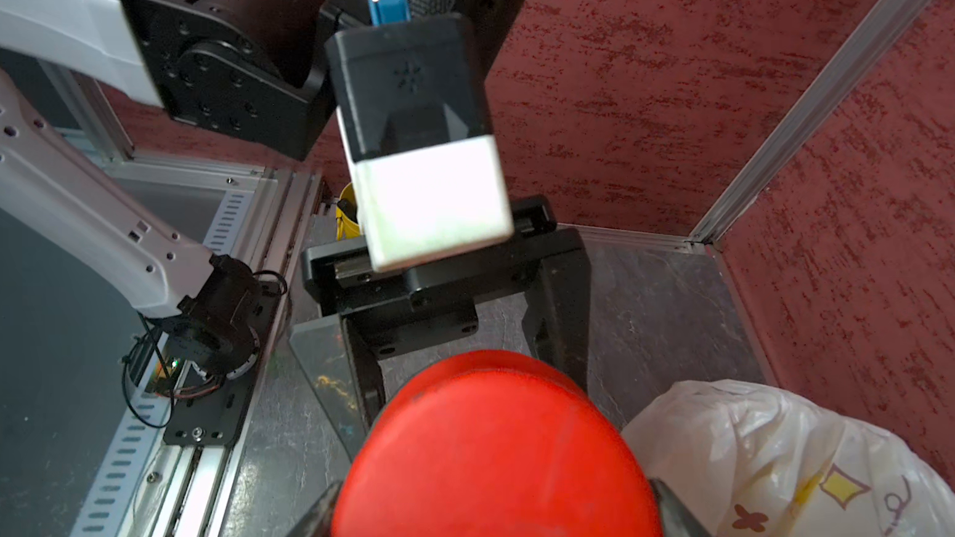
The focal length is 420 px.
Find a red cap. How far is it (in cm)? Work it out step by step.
Location: (497, 536)
Edges: (338, 500), (654, 500)
Apparent size = 654 - 338 = 316 px
True size ≈ 5.9 cm
Depth = focal length × true size / apparent size = 420 × 5.9 / 316 = 7.8 cm
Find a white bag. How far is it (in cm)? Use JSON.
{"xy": [838, 521], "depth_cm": 25.3}
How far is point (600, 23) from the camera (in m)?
0.52
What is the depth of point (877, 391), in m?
0.51
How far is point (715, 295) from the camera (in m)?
0.71
